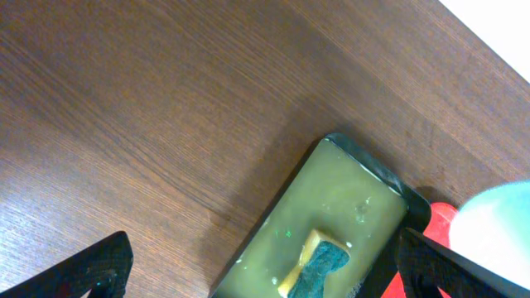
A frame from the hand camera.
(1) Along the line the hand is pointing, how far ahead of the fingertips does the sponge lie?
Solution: 17.0 cm.
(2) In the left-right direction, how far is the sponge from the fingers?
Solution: Right: 7.3 cm.
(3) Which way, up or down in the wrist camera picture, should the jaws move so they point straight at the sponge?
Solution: Down.
